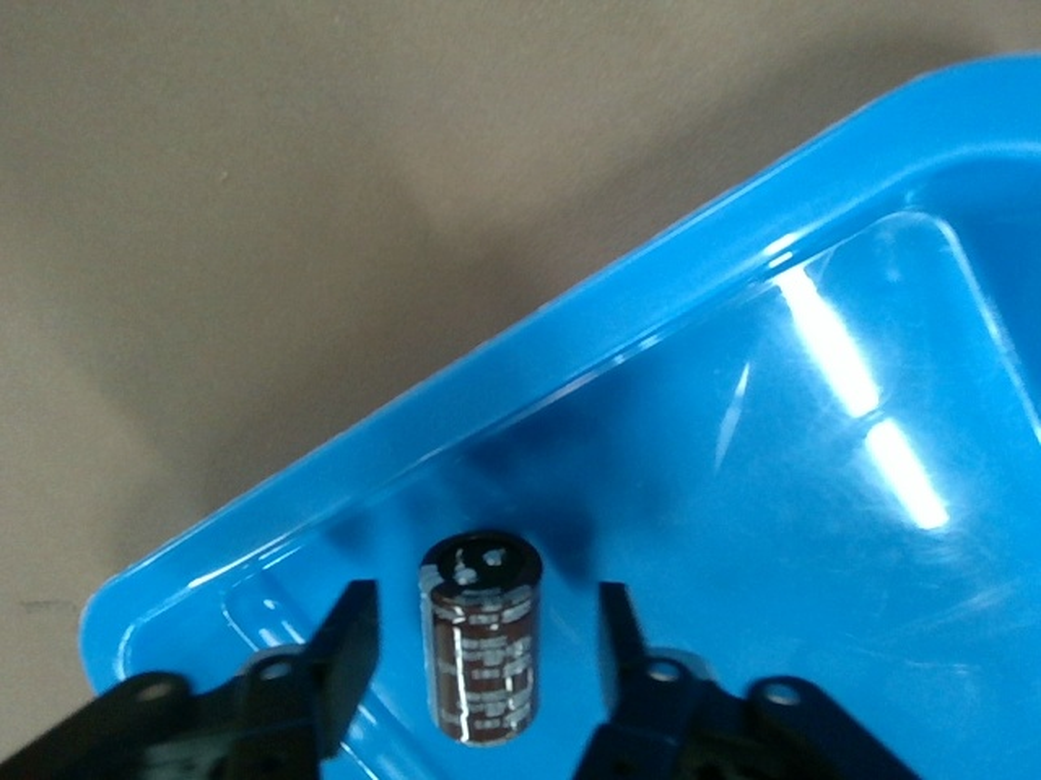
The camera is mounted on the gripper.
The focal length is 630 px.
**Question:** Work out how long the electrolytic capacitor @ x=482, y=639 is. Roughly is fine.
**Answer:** 0.05 m

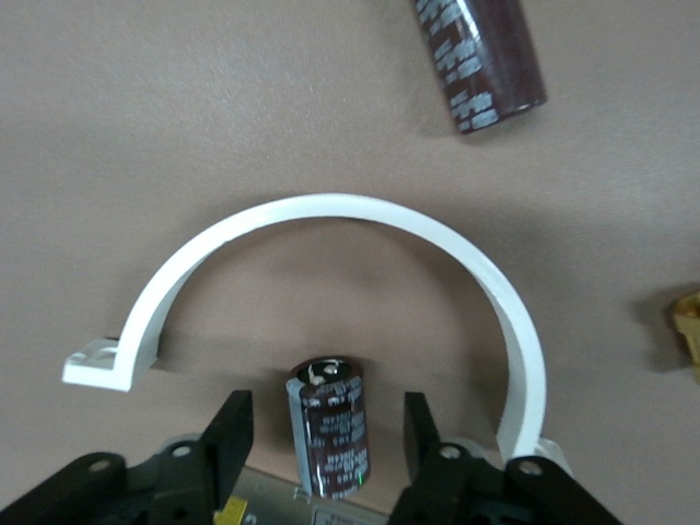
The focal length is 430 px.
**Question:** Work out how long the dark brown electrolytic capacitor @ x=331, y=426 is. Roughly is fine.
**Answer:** 0.05 m

